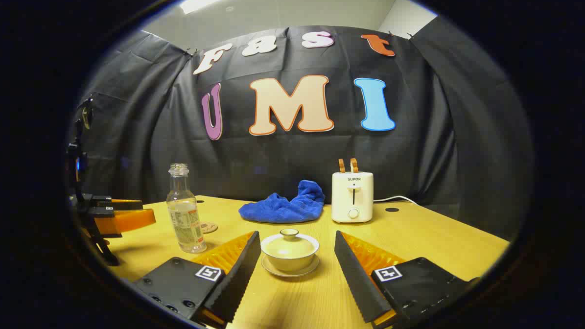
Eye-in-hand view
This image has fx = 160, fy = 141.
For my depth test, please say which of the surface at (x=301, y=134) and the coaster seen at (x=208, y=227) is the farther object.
the surface at (x=301, y=134)

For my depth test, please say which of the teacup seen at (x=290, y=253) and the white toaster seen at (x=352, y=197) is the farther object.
the white toaster

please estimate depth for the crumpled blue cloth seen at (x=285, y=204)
0.526 m

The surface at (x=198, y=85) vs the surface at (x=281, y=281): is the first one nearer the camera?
no

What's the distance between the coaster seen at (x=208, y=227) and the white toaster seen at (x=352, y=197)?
0.429 m

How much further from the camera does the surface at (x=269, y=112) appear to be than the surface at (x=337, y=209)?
0.232 m

